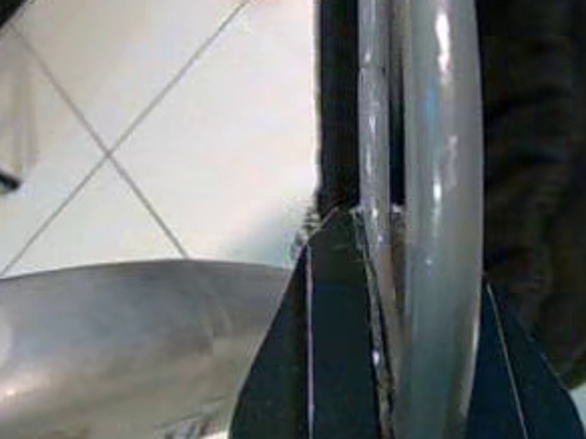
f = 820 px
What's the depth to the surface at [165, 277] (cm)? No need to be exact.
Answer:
43 centimetres.
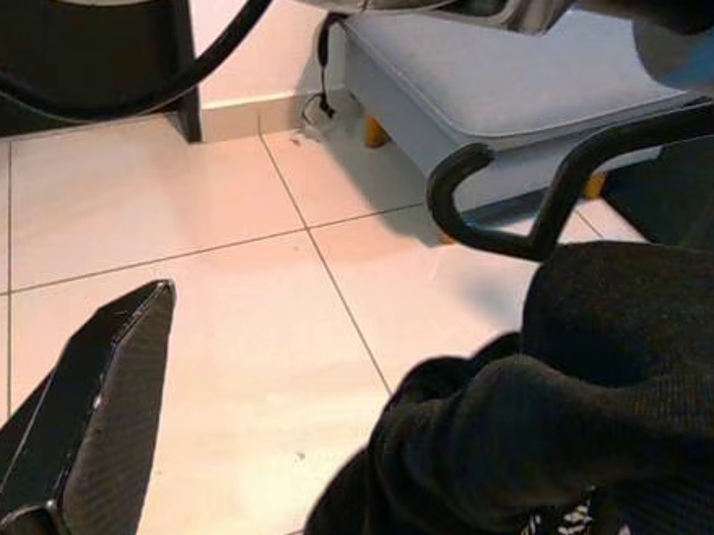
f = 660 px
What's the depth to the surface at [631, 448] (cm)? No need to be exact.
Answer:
9 centimetres.
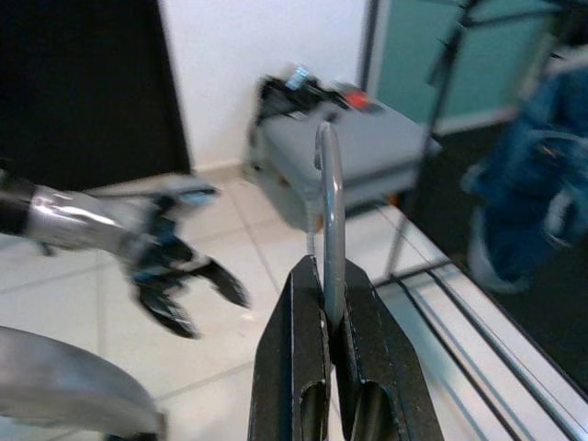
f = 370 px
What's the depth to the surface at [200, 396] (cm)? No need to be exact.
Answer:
90 centimetres.
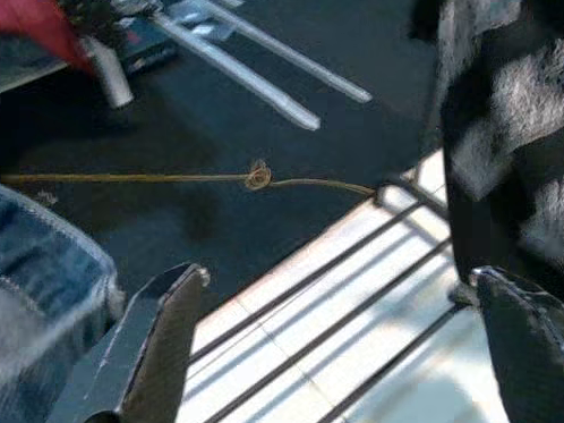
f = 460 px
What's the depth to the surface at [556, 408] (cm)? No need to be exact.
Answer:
7 centimetres.
